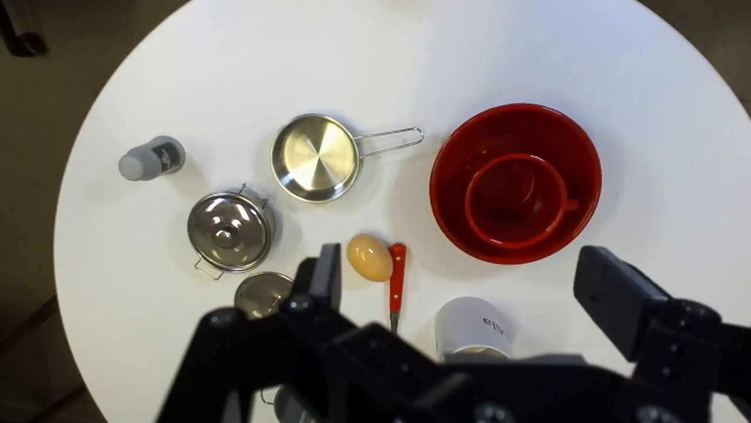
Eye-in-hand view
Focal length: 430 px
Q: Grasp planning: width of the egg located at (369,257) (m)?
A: I'd put it at 0.044 meters.
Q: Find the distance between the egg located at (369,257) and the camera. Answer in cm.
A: I'd say 48.4 centimeters.
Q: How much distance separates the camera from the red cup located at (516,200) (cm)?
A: It's about 47.2 centimeters away.
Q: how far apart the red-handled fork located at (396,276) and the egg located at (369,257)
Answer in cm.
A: My estimate is 5.2 centimeters.
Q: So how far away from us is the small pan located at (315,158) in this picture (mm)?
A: Maybe 484 millimeters.
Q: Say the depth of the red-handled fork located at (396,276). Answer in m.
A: 0.516 meters or so.
